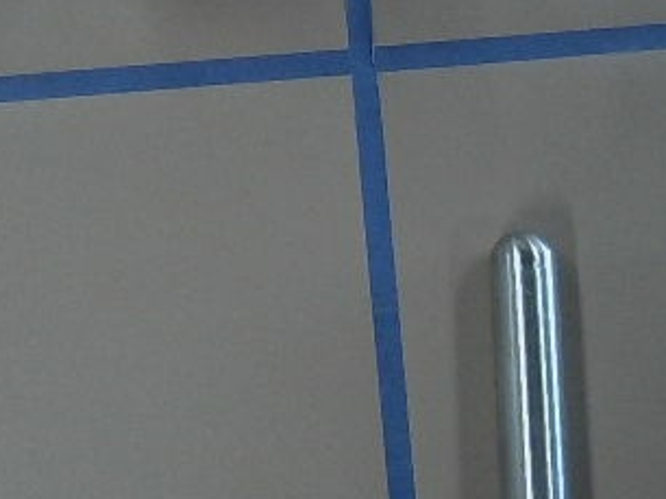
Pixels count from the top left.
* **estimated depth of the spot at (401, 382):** 37.9 cm.
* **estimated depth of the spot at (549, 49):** 38.0 cm.
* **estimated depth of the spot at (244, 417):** 37.7 cm.
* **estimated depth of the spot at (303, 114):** 37.8 cm.
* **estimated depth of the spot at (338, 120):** 37.8 cm.
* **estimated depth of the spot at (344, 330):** 37.8 cm.
